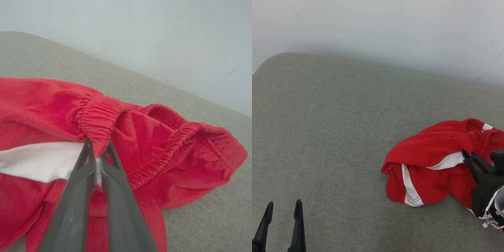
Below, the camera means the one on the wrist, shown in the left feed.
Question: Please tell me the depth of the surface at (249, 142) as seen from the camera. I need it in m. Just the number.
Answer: 0.202

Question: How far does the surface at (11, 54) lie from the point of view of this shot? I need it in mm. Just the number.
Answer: 323

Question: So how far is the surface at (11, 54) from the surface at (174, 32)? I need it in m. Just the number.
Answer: 0.344

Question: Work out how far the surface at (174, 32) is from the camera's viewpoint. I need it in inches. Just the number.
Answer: 15.5

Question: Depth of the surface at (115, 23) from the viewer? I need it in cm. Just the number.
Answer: 44.8

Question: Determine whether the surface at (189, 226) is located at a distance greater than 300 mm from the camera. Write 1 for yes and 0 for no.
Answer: 0

